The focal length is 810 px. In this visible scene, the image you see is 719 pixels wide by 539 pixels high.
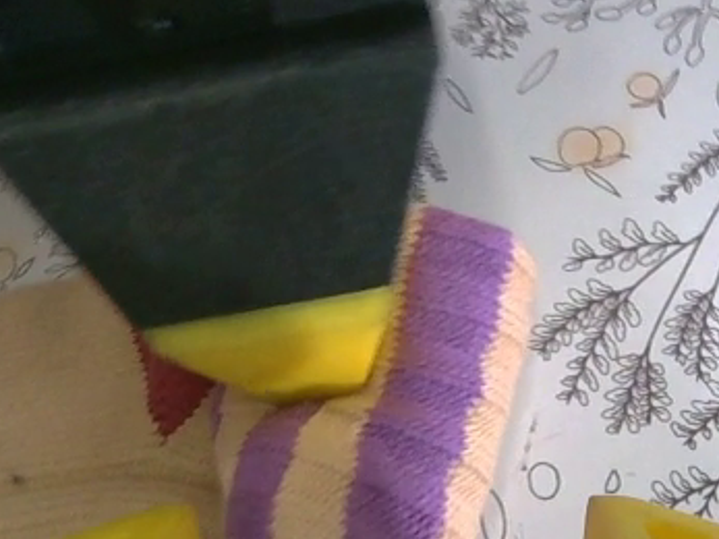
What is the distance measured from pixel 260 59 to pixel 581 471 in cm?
9.3

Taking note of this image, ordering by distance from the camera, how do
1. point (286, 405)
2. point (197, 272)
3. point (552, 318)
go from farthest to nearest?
point (552, 318)
point (286, 405)
point (197, 272)

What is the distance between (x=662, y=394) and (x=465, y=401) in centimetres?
4.7

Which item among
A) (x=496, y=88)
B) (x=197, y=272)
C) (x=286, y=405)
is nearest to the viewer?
(x=197, y=272)

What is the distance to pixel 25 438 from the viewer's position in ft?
0.514

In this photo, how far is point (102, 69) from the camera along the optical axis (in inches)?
3.91

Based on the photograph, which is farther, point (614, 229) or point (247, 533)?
point (614, 229)

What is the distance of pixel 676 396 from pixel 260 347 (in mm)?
79

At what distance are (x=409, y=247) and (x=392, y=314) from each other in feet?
0.036

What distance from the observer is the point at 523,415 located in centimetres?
14.9

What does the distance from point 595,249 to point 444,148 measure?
40mm

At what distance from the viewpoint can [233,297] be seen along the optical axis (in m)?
0.108

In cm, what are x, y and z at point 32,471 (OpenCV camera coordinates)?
(-6.2, 3.8, 15.3)

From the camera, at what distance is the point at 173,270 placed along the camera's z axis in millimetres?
105

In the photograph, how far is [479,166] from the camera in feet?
0.565

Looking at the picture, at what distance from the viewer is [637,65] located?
17.5cm

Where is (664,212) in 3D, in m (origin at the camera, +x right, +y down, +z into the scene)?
(0.061, -0.011, 0.160)

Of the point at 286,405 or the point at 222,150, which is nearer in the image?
the point at 222,150

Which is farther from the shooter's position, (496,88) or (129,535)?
(496,88)

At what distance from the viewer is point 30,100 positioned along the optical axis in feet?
0.319

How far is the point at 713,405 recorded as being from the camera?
143 millimetres

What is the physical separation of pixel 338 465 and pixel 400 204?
3.8cm

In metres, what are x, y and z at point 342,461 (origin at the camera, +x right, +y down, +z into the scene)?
(-0.002, 0.027, 0.114)
